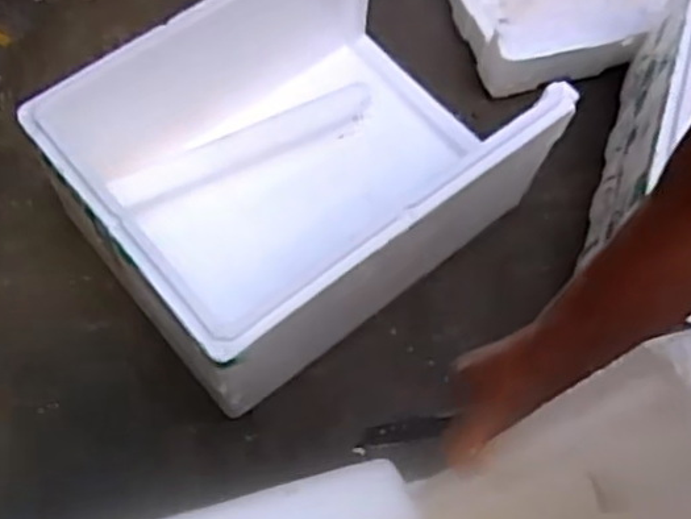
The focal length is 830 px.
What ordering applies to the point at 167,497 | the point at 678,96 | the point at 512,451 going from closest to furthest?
the point at 512,451
the point at 678,96
the point at 167,497

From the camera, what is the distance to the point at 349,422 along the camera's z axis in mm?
1287

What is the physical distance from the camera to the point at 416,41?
1509mm

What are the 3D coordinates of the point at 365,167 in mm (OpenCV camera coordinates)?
(30, -148, 1356)

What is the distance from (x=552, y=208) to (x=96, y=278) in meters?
0.725

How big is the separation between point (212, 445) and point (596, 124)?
0.802 m

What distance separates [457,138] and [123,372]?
645 mm

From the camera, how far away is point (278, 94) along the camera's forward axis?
128.9cm

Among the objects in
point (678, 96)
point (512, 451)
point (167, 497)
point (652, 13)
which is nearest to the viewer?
point (512, 451)

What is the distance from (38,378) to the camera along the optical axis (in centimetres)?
117.5

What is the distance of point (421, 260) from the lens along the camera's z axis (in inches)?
45.28

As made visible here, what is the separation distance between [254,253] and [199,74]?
298 mm

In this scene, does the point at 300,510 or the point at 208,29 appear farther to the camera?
the point at 208,29

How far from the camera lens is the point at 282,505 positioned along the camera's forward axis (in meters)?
0.529

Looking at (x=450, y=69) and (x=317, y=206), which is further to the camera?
(x=450, y=69)

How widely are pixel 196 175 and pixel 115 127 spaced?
16.1 centimetres

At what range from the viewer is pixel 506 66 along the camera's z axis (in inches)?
52.38

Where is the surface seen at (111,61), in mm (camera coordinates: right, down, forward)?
(-305, -257, 1070)

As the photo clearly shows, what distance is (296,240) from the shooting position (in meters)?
1.345

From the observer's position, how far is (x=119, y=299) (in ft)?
4.012

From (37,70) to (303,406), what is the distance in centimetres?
74.3

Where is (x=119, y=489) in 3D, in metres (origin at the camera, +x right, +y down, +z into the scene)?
(-0.339, 0.343, 1.214)

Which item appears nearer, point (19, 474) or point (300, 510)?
point (300, 510)
